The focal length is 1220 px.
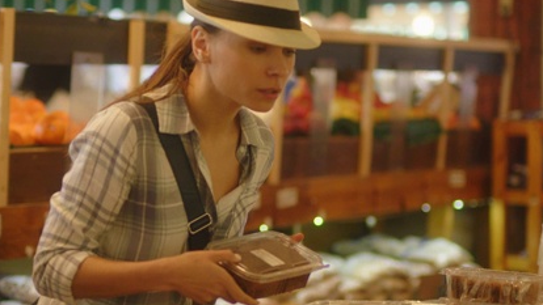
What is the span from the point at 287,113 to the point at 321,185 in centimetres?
43

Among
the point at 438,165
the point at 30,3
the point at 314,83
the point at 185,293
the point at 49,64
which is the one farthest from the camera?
the point at 30,3

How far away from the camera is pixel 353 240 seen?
6987mm

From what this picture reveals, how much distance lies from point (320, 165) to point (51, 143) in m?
1.91

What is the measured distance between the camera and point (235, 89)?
8.42ft

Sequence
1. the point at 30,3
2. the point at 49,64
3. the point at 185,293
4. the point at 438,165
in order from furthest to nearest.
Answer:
1. the point at 30,3
2. the point at 438,165
3. the point at 49,64
4. the point at 185,293

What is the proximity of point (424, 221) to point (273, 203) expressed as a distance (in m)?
1.96

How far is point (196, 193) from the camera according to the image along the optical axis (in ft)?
8.52

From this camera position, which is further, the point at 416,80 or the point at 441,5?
the point at 441,5

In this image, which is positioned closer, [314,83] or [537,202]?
[314,83]

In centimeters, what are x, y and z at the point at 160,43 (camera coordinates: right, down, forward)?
(-45, -44, 494)

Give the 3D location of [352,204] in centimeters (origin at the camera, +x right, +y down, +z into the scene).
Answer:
(42, 27, 636)

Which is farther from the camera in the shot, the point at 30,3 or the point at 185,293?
the point at 30,3

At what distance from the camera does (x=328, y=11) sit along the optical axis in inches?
397

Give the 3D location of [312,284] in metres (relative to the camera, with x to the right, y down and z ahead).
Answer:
(0.20, 0.65, 6.01)

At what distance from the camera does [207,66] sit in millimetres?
2627

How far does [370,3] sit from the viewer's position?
450 inches

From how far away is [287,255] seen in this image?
2.65 m

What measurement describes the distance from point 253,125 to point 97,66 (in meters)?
1.98

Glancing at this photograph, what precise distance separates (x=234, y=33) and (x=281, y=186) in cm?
324

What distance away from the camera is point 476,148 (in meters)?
7.60

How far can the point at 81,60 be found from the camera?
462cm

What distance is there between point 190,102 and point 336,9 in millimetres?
7563
